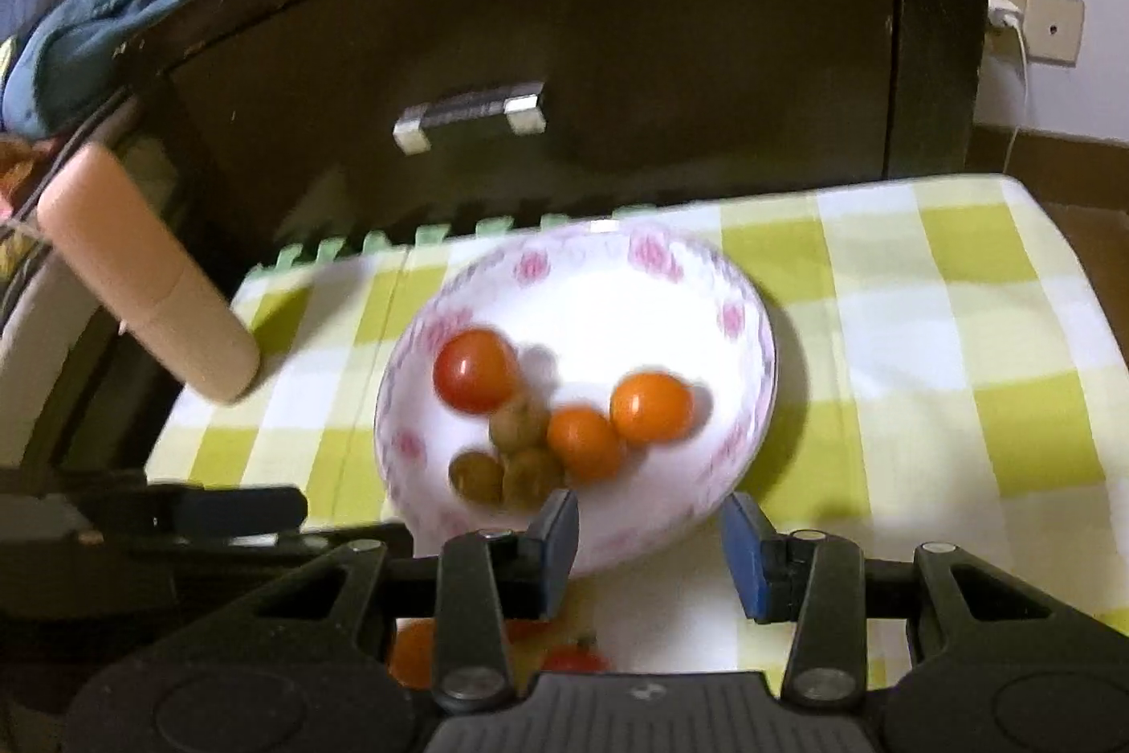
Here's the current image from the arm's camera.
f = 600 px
If x runs from the photo's left edge rightward, is the wall socket's x minus the orange at [582, 438]'s x positive?
yes
Which of the orange at [582, 438] or the wall socket would a right-to-left scan of the image pass over second?
the orange
With a gradient filter shading the upper part of the frame, which of the wall socket or the orange at [582, 438] receives heavier shading?
the wall socket
If the orange at [582, 438] were moved to exactly where the wall socket is, would it look smaller in the photo?
yes
Someone ordered these by distance from the lens, farthest first: the wall socket, then the orange at [582, 438]. Is that correct or wrong?
correct
